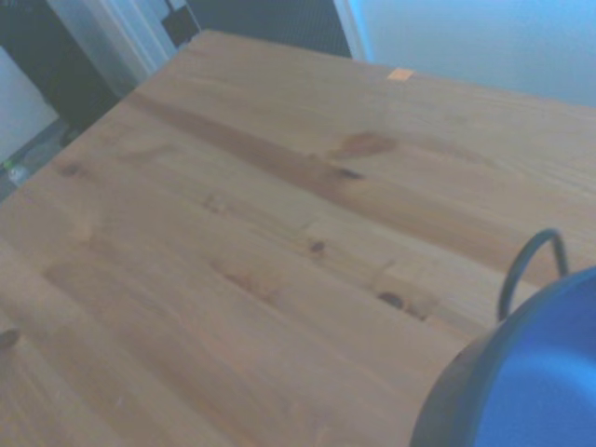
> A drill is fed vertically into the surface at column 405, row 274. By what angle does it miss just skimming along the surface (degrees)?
about 90 degrees
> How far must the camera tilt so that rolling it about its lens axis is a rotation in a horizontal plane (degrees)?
about 45 degrees
